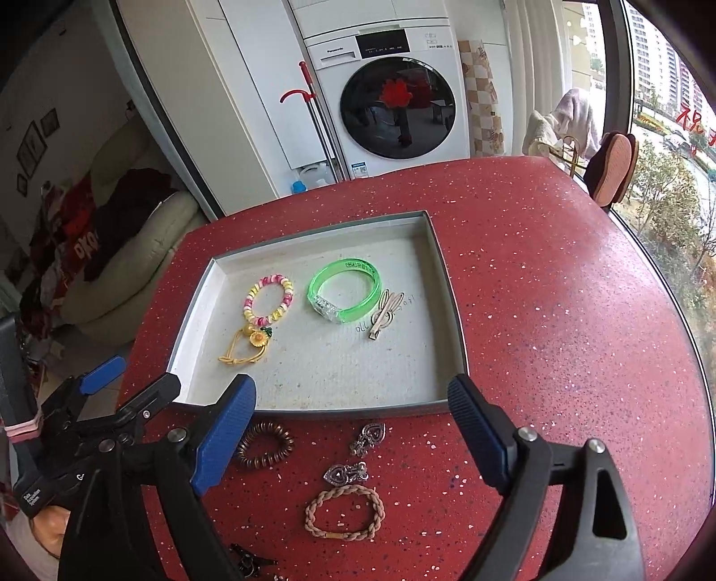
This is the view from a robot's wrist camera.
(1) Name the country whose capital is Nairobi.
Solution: Nairobi is the capital of Kenya.
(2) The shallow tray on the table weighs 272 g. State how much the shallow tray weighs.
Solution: The shallow tray weighs 272 g.
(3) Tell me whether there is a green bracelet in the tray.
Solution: Yes, there is.
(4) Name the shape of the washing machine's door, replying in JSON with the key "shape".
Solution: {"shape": "round"}
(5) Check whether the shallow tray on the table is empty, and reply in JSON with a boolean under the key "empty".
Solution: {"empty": false}
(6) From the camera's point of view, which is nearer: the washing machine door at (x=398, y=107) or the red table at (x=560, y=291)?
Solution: the red table
